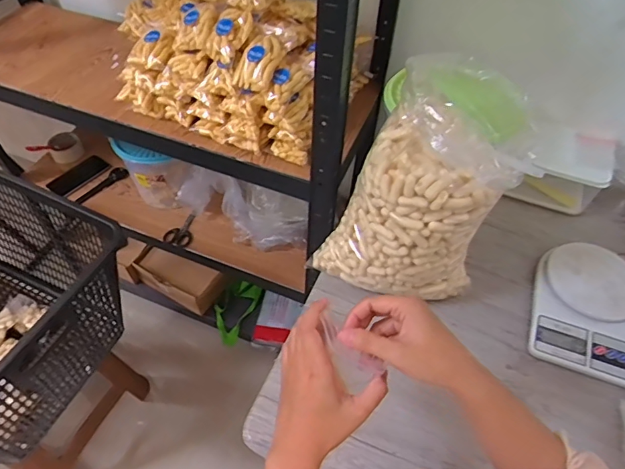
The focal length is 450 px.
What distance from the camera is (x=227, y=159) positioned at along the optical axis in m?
0.78

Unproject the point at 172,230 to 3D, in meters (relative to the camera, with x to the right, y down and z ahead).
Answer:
(-0.359, -0.011, 1.126)

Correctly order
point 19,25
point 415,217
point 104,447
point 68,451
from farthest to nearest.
1. point 104,447
2. point 68,451
3. point 19,25
4. point 415,217

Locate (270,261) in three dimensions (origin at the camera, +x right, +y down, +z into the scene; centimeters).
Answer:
(-10.2, 6.6, 108.5)

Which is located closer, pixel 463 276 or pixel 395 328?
pixel 395 328

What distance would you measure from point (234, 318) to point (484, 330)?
0.89 m

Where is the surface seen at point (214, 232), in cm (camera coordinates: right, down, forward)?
(-25.1, -0.4, 113.2)

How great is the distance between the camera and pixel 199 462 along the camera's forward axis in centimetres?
132.4

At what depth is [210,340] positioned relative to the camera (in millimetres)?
1550

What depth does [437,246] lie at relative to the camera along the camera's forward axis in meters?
0.57

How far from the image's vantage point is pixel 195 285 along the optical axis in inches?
53.78

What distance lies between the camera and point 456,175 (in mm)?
513

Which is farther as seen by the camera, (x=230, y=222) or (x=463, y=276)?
(x=230, y=222)

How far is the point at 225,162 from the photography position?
0.79 meters

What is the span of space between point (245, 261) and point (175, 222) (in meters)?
0.23

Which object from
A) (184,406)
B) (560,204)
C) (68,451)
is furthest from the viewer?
(184,406)

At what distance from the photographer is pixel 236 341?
1.41 meters

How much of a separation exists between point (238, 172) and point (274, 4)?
28.3cm

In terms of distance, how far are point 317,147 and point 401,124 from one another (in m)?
0.15

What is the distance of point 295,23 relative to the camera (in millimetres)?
730

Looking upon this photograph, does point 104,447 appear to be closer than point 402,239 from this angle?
No

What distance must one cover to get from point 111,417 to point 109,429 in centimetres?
3.4

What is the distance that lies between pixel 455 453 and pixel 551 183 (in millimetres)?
507
